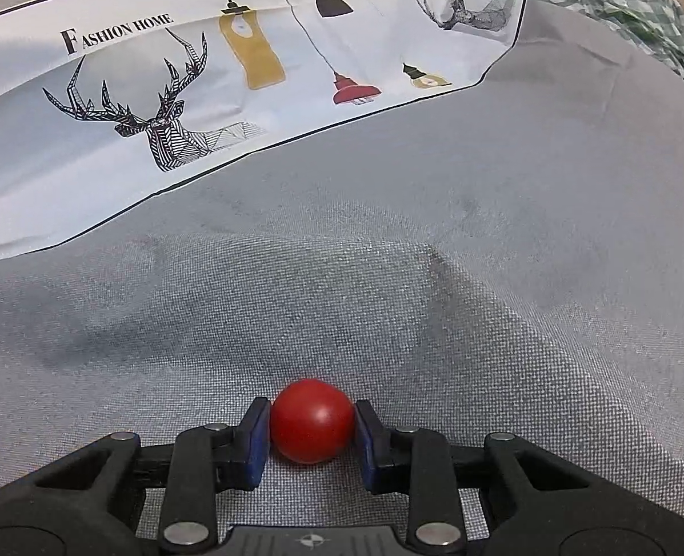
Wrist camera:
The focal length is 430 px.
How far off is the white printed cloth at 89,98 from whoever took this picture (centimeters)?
Around 33.5 cm.

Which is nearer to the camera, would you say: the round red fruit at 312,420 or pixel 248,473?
Pixel 248,473.

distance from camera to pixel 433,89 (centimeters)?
Around 53.5 cm.

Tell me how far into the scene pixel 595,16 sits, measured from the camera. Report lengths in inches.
Around 21.7 in.

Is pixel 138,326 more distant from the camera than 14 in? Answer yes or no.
No.

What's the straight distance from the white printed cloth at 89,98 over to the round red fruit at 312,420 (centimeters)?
Around 38.6 cm.

